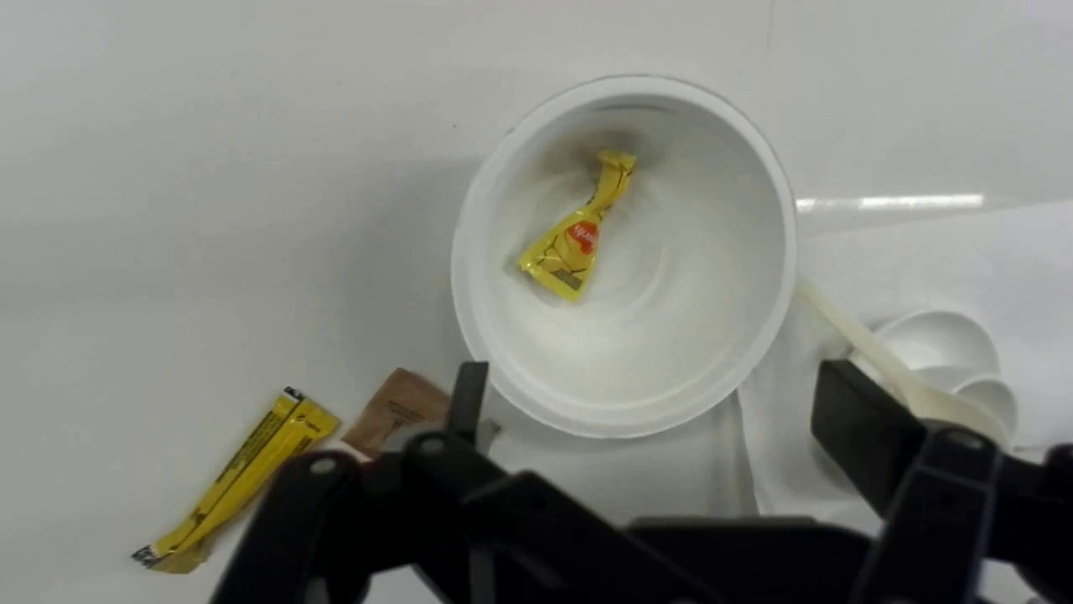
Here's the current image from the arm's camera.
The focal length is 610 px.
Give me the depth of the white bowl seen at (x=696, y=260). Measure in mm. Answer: 313 mm
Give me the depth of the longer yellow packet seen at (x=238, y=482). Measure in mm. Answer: 292 mm
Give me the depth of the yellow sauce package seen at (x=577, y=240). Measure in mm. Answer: 297 mm
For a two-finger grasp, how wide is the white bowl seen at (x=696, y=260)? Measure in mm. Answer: 153 mm
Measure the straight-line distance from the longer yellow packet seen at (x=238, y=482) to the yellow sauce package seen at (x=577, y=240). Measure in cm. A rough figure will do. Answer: 20 cm
